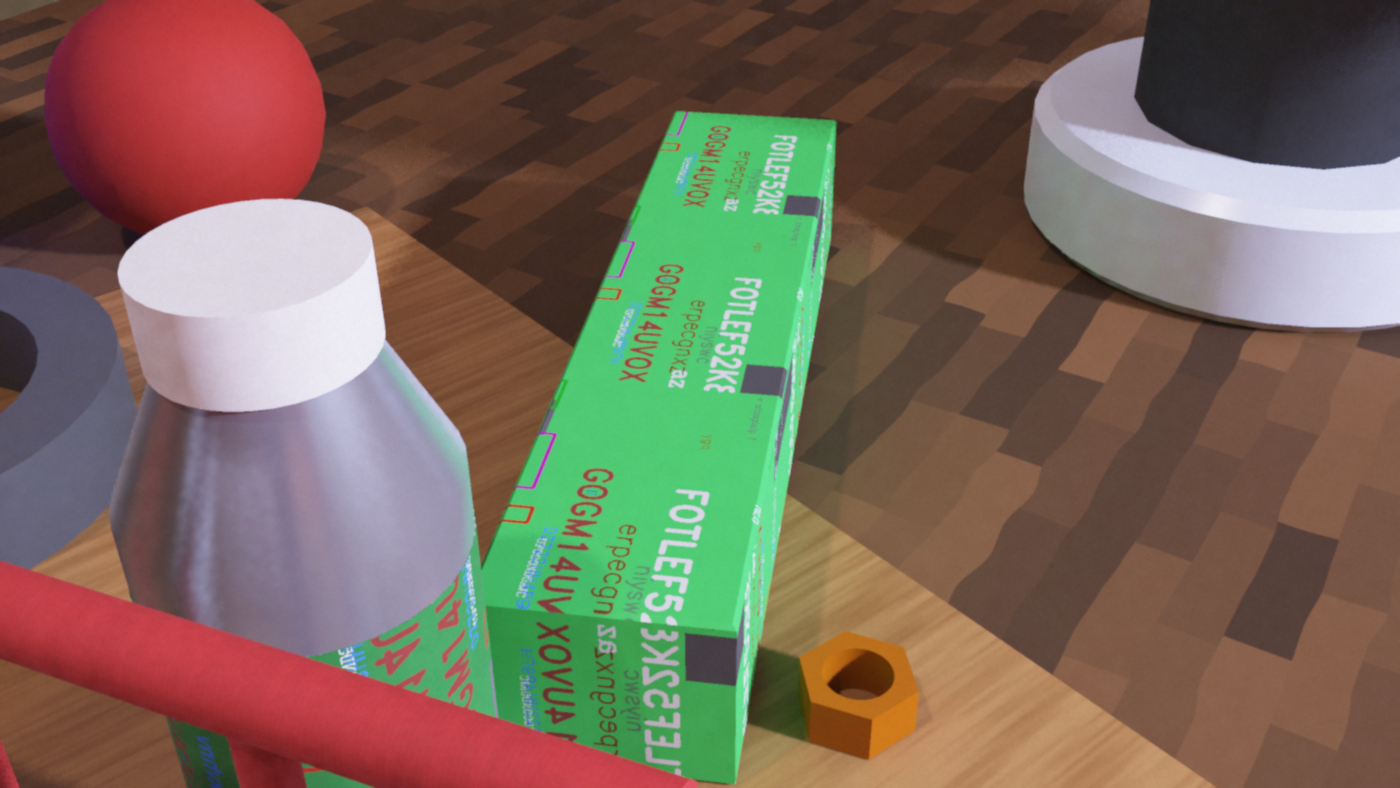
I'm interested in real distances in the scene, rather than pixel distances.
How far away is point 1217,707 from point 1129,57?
240 millimetres

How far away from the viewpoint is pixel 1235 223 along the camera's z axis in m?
0.365

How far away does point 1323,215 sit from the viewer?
36.0cm

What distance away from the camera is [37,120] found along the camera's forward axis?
0.498m

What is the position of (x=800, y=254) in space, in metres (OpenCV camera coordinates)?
(0.023, -0.032, 0.333)

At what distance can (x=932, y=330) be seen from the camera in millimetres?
381

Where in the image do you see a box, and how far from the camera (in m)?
(669,457), 0.269 m

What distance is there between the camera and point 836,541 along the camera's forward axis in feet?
1.005

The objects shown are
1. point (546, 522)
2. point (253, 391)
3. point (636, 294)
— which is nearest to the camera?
point (253, 391)

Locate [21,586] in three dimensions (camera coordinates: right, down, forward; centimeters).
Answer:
(-6.9, 2.0, 14.9)

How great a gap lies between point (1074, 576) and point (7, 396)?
0.828ft

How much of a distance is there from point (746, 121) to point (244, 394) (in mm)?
244

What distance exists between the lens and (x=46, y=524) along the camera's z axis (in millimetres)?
300

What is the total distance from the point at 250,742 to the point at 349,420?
5.0 centimetres

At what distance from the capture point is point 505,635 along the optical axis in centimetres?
24.0

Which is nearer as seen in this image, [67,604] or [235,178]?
[67,604]

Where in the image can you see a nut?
(860,672)

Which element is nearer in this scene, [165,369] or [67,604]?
[67,604]

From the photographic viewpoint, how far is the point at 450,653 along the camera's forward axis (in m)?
0.200
